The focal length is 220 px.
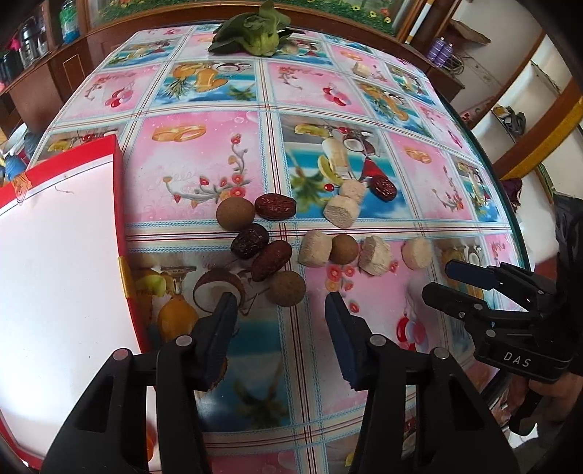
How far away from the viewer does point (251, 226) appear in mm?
146

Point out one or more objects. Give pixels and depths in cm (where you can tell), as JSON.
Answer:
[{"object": "fruit-print cloth", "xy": [334, 383], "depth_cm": 12.8}, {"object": "green leafy vegetable", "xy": [254, 35]}]

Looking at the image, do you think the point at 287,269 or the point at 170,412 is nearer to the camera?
the point at 170,412

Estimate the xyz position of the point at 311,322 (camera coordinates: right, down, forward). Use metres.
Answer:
(0.021, 0.056, 0.142)

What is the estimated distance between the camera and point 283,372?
126mm

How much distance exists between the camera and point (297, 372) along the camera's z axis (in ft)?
0.419

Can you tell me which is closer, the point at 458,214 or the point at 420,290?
the point at 420,290

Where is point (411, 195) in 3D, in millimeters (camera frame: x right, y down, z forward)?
(142, -48, 211)

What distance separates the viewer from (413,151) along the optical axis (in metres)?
0.247

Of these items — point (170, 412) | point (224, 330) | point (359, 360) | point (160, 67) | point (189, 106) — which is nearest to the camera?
point (170, 412)

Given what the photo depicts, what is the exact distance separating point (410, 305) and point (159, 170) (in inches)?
9.51

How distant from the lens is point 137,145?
0.551ft

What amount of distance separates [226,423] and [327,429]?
0.228 feet

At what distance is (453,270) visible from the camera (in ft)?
0.530

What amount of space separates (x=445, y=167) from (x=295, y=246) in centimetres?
28.1

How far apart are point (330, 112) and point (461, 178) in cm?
23.8

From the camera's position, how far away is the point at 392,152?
0.760 feet

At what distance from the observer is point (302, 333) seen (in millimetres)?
139
